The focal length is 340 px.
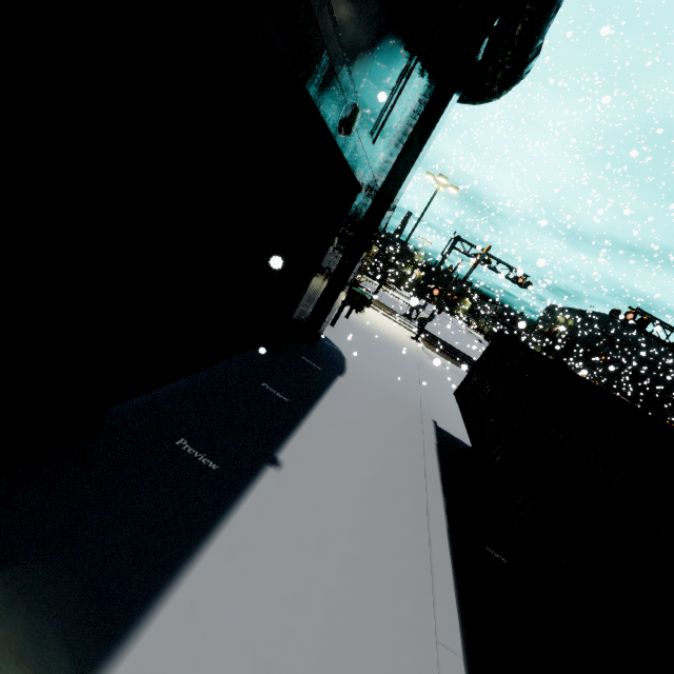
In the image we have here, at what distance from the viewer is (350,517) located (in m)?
4.81

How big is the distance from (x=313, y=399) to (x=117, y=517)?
4539 mm

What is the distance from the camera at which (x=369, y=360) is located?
12547 mm

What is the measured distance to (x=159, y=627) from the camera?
105 inches

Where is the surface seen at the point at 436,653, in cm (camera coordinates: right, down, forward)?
(108, 345, 367)

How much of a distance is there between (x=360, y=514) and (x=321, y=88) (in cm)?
571

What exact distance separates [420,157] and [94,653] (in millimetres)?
10791

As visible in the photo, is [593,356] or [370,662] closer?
[370,662]

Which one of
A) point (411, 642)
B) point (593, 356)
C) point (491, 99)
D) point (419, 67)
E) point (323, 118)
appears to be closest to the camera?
point (411, 642)

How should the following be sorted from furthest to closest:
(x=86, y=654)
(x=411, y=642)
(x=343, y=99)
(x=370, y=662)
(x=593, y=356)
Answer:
1. (x=593, y=356)
2. (x=343, y=99)
3. (x=411, y=642)
4. (x=370, y=662)
5. (x=86, y=654)

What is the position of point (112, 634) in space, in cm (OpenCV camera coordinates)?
(-165, 219, 248)

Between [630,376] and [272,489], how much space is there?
246ft

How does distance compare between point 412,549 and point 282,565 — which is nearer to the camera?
point 282,565

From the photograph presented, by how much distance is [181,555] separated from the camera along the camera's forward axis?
3.20 metres

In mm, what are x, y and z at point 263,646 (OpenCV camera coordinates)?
(-629, 2655, 2895)

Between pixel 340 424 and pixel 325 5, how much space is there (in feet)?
20.8

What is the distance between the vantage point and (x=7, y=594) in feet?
7.78

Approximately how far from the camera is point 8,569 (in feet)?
8.21

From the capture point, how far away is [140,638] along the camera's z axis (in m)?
2.54

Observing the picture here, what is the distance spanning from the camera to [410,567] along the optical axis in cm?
457

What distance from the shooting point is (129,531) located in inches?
124

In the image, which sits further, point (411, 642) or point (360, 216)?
point (360, 216)

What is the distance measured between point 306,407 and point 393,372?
6.52m
